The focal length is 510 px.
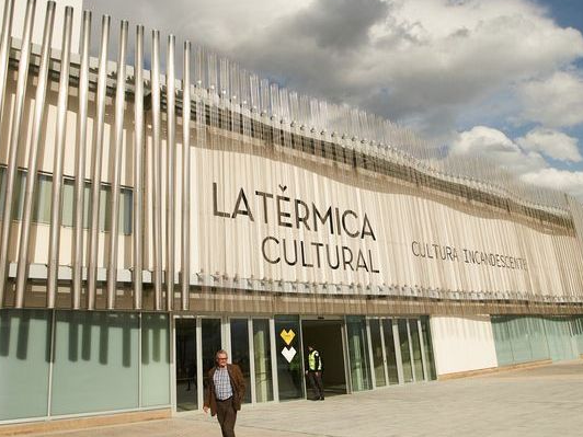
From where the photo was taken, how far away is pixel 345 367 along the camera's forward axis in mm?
21324

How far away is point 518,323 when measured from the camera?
106 ft

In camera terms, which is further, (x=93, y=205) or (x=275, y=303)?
(x=275, y=303)

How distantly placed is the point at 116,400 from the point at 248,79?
38.5ft

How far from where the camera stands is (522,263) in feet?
106

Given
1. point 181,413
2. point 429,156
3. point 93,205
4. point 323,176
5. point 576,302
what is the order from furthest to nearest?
point 576,302, point 429,156, point 323,176, point 181,413, point 93,205

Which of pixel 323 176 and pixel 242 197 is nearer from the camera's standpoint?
pixel 242 197

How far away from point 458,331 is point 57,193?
21.3m

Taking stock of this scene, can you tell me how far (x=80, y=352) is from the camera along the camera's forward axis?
13.9 metres

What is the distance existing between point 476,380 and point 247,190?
559 inches

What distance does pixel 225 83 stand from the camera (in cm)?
1796

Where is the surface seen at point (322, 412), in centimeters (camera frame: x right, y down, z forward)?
(88, 572, 1574)

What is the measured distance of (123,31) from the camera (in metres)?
15.4

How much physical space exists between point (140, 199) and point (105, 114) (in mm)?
2966

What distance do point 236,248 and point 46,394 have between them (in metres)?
7.01

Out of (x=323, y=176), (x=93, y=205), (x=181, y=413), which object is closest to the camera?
(x=93, y=205)

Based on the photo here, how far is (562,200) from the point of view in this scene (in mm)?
37706

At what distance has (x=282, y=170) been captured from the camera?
19.5m

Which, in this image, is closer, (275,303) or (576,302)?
(275,303)

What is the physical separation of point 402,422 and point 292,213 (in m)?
8.64

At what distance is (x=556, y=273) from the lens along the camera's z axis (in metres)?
35.2

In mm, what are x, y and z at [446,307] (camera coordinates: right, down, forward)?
(7486, 4263, 25929)

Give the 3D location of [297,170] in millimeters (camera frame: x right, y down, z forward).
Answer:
(199, -1917, 20084)
